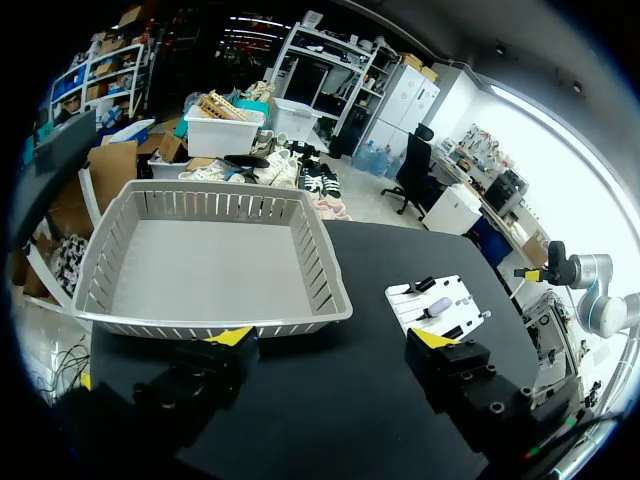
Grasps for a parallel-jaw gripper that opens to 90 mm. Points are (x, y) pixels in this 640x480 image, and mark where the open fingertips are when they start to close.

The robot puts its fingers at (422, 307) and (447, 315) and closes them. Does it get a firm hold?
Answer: Yes

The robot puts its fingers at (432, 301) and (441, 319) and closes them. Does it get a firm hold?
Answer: Yes

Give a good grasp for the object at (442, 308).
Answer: [[428, 301], [439, 320]]

